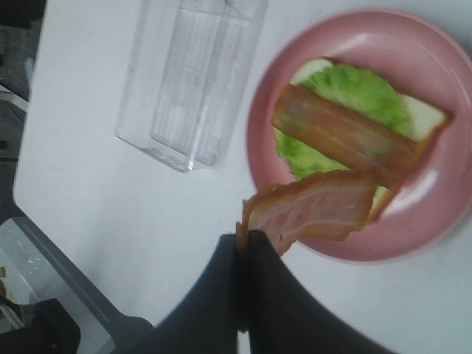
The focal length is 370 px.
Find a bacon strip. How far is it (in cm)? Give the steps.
Position in the image: (344, 136)
Endpoints: (277, 102), (411, 169)
Size in pixels = sqrt((411 - 277)**2 + (169 - 102)**2) = 150 px
Actual size ~ 12.7 cm
Distance from the camera = focal length * actual size / size in pixels = 370 * 12.7 / 150 = 31.3 cm
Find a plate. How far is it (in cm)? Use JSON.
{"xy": [394, 43], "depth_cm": 31.1}
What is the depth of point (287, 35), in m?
0.38
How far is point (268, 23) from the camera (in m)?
0.40
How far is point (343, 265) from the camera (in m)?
0.34
